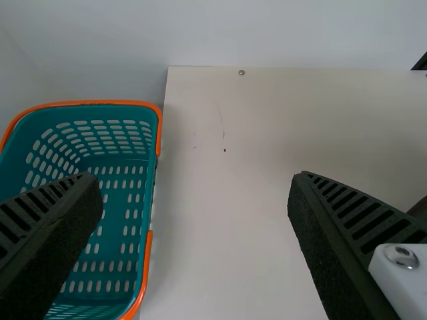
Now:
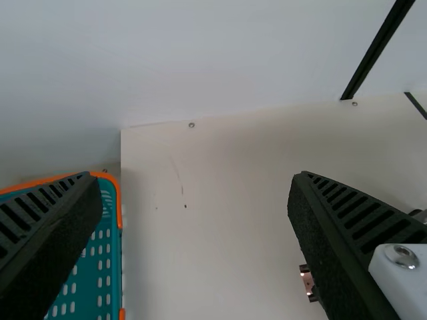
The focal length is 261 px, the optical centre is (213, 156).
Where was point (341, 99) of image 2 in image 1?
[412, 69]
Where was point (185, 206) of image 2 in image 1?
[224, 149]
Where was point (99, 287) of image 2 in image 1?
[126, 218]
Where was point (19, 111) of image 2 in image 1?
[74, 29]
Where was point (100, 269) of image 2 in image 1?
[129, 201]
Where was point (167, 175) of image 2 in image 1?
[210, 117]
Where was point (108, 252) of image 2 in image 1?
[139, 187]
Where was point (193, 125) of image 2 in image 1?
[242, 72]
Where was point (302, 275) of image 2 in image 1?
hidden
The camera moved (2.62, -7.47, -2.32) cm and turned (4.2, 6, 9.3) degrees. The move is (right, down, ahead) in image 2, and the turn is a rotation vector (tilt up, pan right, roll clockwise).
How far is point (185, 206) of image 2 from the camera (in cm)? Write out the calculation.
Match in image 1: (224, 149)
Lens distortion: small
With the camera's turn undone = (224, 149) rotated by (-4.2, -6, -9.3) degrees = (197, 169)
Parallax in y = 169 - 206 = -37 px
Pixels from centre = 169 - 156 = 13 px
Depth = (focal length * move down - pixels from centre * move ahead) / parallax = (261 * (-7.47) - 13 * (-2.32)) / (-37) = (-1949.67 - (-30.16)) / (-37) = -1919.51 / (-37) = 51.9 cm
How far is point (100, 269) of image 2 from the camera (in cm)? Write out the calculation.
Match in image 1: (129, 201)
Lens distortion: small
With the camera's turn undone = (129, 201) rotated by (-4.2, -6, -9.3) degrees = (107, 239)
Parallax in y = 239 - 269 = -30 px
Pixels from centre = 239 - 156 = 83 px
Depth = (focal length * move down - pixels from centre * move ahead) / parallax = (261 * (-7.47) - 83 * (-2.32)) / (-30) = (-1949.67 - (-192.56)) / (-30) = -1757.11 / (-30) = 58.6 cm
